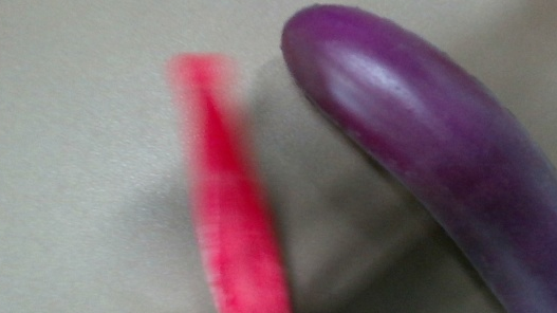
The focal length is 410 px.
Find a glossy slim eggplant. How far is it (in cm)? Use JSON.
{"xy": [392, 91], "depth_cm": 12.0}
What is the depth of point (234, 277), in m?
0.144
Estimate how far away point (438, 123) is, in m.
0.120
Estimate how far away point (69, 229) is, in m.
0.149
